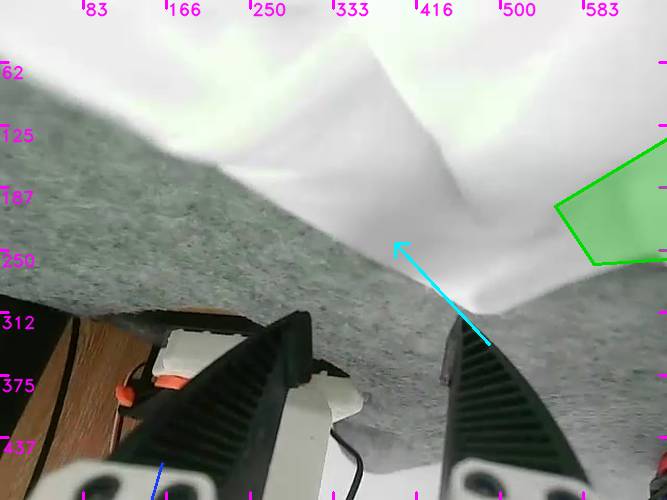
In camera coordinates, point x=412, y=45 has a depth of 7.9 cm.
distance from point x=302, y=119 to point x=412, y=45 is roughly 2.8 cm
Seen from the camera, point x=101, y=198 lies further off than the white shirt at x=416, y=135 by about 3.5 cm.
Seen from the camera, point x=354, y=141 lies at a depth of 9.9 cm.
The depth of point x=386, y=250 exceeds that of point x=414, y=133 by 3.7 cm.
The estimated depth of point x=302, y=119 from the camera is 9.6 cm.
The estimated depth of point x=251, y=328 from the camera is 20.9 cm.
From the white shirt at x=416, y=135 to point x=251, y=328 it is 13.9 cm.
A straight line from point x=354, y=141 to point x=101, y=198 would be 7.6 cm long.
